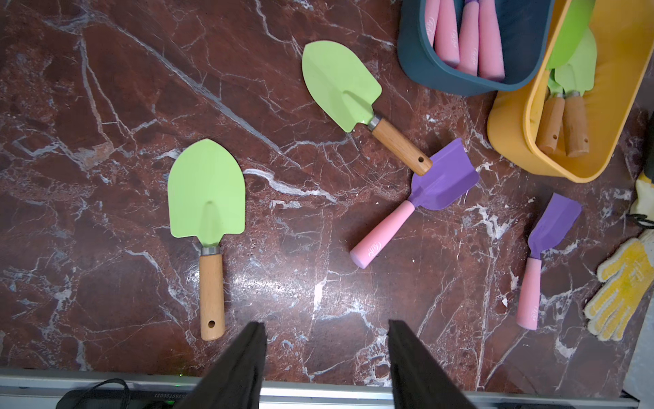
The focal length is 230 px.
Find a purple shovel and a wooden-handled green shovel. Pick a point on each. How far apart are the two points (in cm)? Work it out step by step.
Purple shovel: at (450, 178), depth ~ 31.3 cm
Wooden-handled green shovel: at (205, 179), depth ~ 24.3 cm
Difference in the image plane ~ 29.9 cm
Depth difference = 31.3 - 24.3 = 7.0 cm
Distance = sqrt(difference in the image plane**2 + depth difference**2) = sqrt(29.9**2 + 7.0**2) = 30.7 cm
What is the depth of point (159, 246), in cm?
24.5
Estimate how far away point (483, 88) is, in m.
0.260
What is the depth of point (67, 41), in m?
0.208
